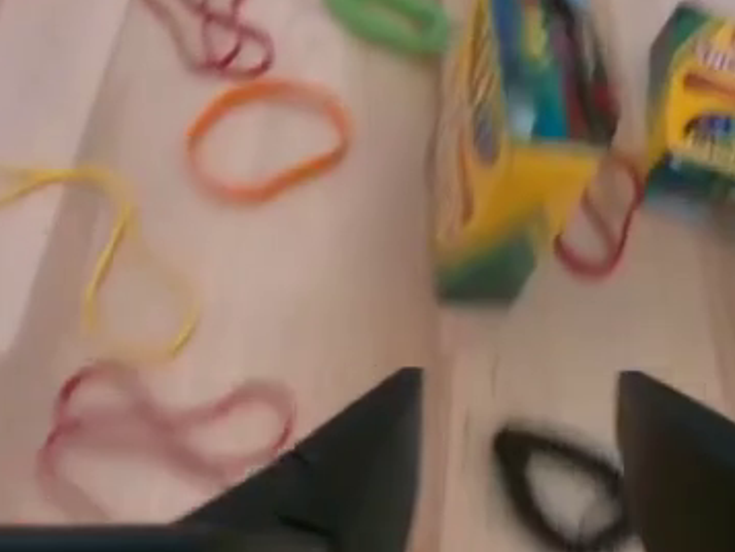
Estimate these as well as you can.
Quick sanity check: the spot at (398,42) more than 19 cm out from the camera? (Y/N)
Y
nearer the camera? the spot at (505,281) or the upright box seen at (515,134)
the upright box seen at (515,134)
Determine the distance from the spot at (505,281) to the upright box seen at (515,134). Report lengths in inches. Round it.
around 3 in
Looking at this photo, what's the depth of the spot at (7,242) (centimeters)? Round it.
around 25 cm
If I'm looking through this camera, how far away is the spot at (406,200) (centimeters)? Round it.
around 27 cm
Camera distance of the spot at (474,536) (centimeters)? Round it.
around 21 cm
